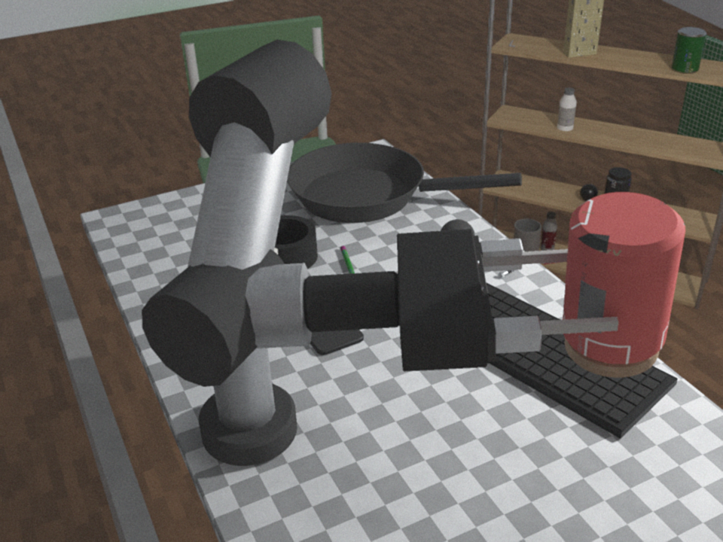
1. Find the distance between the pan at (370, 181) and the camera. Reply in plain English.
Roughly 1.50 m.
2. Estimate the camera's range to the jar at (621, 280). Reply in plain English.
0.60 m or so.
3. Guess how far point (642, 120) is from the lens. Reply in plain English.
Estimated at 3.80 m.
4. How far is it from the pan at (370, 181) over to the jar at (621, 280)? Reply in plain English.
approx 0.93 m
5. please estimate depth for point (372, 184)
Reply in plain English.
I'd say 1.49 m.
